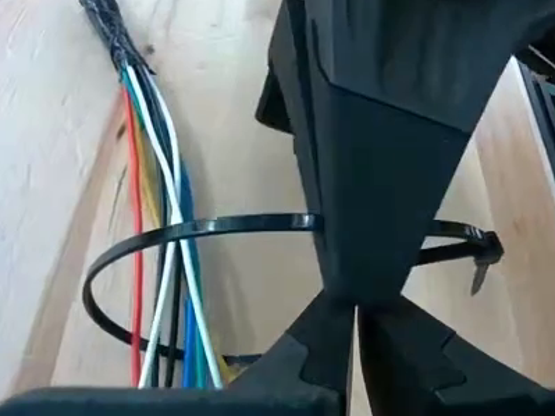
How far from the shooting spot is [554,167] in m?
0.260

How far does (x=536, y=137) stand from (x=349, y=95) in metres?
0.241

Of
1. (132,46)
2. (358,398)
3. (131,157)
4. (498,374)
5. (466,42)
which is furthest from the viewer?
(132,46)

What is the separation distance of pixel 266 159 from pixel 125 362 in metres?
0.100

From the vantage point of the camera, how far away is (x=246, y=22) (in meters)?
0.240

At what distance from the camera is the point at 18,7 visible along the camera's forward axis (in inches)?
7.93

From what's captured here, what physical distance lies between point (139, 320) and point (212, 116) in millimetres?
95

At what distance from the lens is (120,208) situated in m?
0.169

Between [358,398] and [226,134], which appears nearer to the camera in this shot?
[358,398]

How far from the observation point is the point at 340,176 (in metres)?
0.084

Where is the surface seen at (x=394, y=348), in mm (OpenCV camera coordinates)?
(19, 22, 70)

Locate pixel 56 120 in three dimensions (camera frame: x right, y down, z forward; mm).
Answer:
(-85, -34, 180)

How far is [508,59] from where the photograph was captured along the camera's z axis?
8.2cm

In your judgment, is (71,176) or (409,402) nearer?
(409,402)

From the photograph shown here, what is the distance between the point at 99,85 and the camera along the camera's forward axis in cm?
19.4

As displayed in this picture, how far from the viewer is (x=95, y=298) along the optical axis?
15.1 cm

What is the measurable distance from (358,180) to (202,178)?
11.2 centimetres
